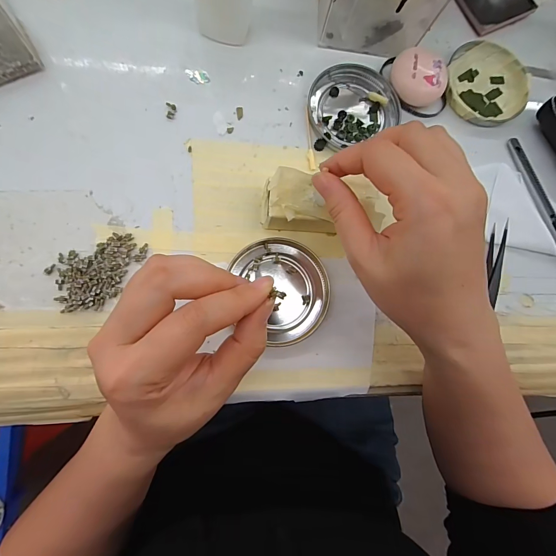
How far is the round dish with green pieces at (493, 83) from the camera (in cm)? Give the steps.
Edge pixels: (486, 40), (486, 126)
Real size ≈ 7.8 cm
Apparent size = 126 − 40 = 86 px
Focal length ≈ 320 px
Depth = focal length × real size / apparent size = 320 × 7.8 / 86 = 29.0 cm
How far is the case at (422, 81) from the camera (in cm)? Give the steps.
Edge pixels: (416, 46), (416, 107)
Real size ≈ 5.2 cm
Apparent size = 107 − 46 = 61 px
Depth = focal length × real size / apparent size = 320 × 5.2 / 61 = 27.3 cm
